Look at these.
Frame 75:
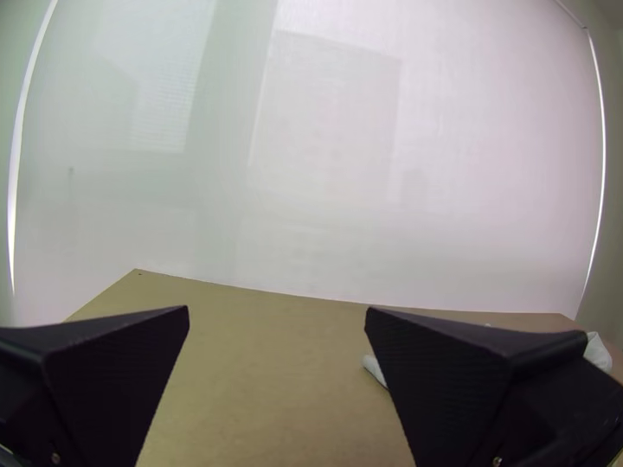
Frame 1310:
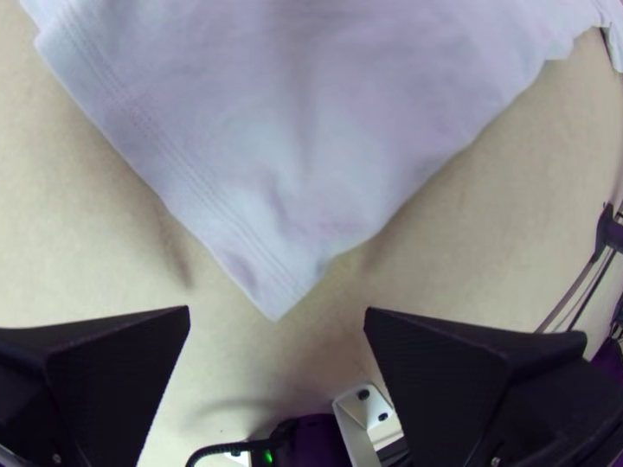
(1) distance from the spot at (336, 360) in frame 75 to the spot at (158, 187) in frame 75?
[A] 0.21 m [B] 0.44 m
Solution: B
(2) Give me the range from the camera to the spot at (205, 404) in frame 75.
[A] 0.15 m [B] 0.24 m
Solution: B
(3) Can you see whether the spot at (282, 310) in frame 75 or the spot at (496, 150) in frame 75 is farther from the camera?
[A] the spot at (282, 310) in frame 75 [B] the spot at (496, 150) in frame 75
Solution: B
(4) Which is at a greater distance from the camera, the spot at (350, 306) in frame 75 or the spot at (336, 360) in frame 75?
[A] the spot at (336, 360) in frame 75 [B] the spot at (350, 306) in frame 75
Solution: B
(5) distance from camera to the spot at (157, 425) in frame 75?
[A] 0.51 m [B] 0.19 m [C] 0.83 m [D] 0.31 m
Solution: B
